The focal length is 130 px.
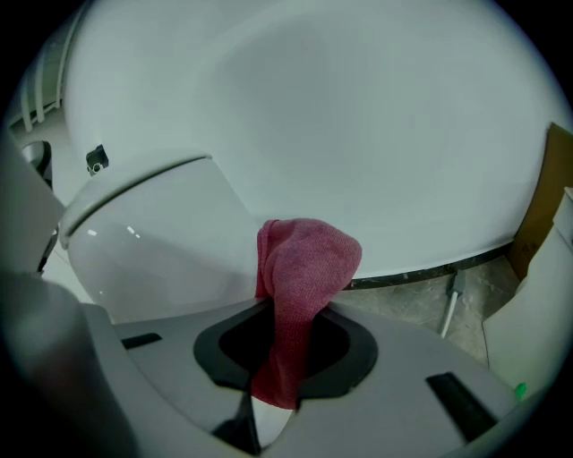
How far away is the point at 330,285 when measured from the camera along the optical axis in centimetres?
8.0

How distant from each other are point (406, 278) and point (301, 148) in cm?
57.0

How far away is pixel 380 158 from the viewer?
0.209m

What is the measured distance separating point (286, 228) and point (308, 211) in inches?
8.78

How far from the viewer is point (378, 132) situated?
7.16 inches

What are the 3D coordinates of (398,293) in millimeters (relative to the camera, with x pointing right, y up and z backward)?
(422, -246, -404)

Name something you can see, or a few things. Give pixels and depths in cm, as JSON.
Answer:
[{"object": "pink cloth", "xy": [309, 264], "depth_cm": 8.6}]

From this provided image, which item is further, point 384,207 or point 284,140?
point 384,207

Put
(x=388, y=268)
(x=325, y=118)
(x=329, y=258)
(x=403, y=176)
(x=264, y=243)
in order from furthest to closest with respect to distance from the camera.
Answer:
(x=388, y=268)
(x=403, y=176)
(x=325, y=118)
(x=264, y=243)
(x=329, y=258)

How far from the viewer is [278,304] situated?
82 millimetres

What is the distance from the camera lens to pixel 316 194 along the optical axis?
28.8 centimetres

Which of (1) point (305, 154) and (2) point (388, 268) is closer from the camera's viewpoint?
(1) point (305, 154)

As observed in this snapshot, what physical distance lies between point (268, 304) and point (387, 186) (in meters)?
0.302

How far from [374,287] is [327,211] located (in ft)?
1.314

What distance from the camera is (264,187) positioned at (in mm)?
302

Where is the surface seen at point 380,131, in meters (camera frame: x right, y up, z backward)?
(0.161, 0.174, -0.180)

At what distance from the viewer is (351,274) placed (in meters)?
0.087

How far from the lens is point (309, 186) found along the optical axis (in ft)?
0.916
